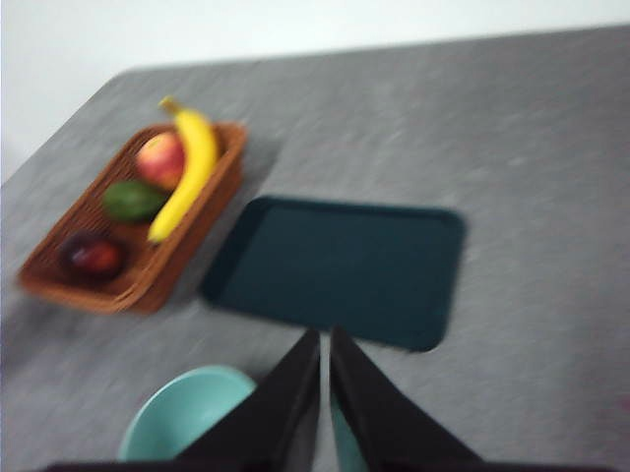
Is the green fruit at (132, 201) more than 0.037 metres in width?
Yes.
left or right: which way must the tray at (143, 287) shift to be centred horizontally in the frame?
Right.
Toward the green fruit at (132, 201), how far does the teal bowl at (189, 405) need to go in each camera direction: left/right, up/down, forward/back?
Left by 0.118 metres, up by 0.190 metres, forward by 0.160 metres.
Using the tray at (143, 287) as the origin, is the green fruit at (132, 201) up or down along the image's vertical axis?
Up.
